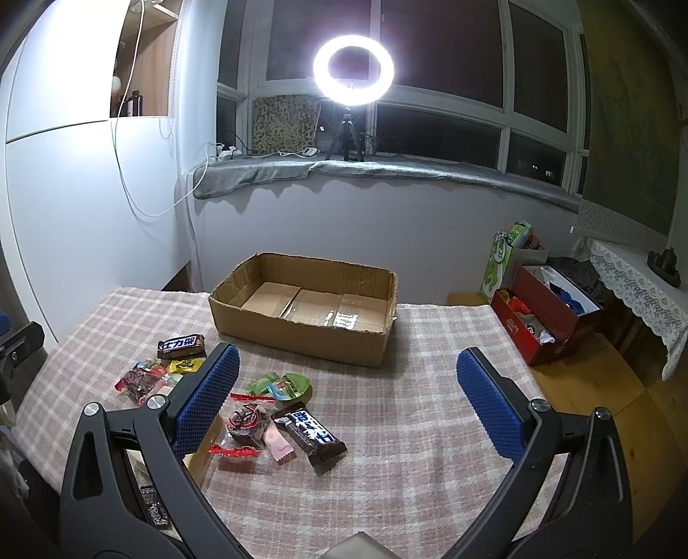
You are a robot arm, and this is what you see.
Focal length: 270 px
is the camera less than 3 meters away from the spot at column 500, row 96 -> yes
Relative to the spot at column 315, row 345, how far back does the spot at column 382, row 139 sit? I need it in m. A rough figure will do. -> 1.1 meters
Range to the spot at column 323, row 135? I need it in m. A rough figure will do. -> 1.3 meters
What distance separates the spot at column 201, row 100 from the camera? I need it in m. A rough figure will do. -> 0.7 meters
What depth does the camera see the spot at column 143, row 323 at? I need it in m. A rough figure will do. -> 0.4 meters
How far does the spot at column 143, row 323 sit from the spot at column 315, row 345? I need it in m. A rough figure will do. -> 0.3 meters
